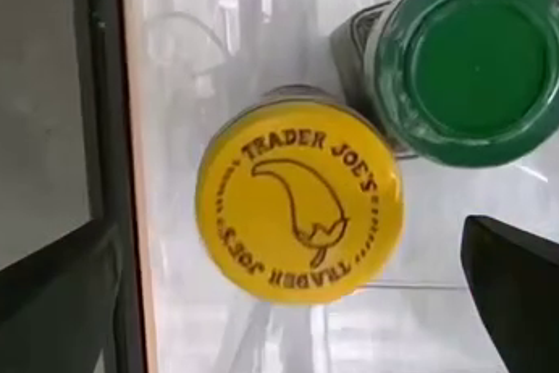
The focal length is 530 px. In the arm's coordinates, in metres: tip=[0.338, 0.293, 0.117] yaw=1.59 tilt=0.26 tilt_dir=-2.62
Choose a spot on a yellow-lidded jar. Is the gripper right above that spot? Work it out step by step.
Yellow-lidded jar: at (298, 207)
Spot straight below the gripper: (299, 225)
Gap right in the picture ≈ 0.000 m
Gap up in the picture ≈ 0.004 m
Picture right, in the arm's axes = (cos(yaw), sin(yaw)) = (cos(1.59), sin(1.59)) = (-0.019, 1.000)
Picture up, in the arm's axes = (-sin(yaw), cos(yaw)) = (-1.000, -0.019)
Move = gap right × picture right + gap up × picture up = 0.000 × (-0.019, 1.000) + 0.004 × (-1.000, -0.019) = (-0.004, 0.000) m
New position = tip + move = (0.338, 0.293) + (-0.004, 0.000) = (0.334, 0.293) m
Distance to move = √((-0.004)² + 0.000²) = 0.004 m
Lined up (within 0.02 m)? 0.004 < 0.02, so yes
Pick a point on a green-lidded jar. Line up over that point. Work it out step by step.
Green-lidded jar: at (480, 60)
Spot straight below the gripper: (299, 225)
Gap right in the picture ≈ 0.038 m
Gap up in the picture ≈ 0.036 m
Picture right, in the arm's axes = (cos(yaw), sin(yaw)) = (cos(1.59), sin(1.59)) = (-0.019, 1.000)
Picture up, in the arm's axes = (-sin(yaw), cos(yaw)) = (-1.000, -0.019)
Move = gap right × picture right + gap up × picture up = 0.038 × (-0.019, 1.000) + 0.036 × (-1.000, -0.019) = (-0.037, 0.037) m
New position = tip + move = (0.338, 0.293) + (-0.037, 0.037) = (0.301, 0.330) m
Distance to move = √((-0.037)² + 0.037²) = 0.052 m
Already lined up (within 0.02 m)? 0.052 ≥ 0.02, so no
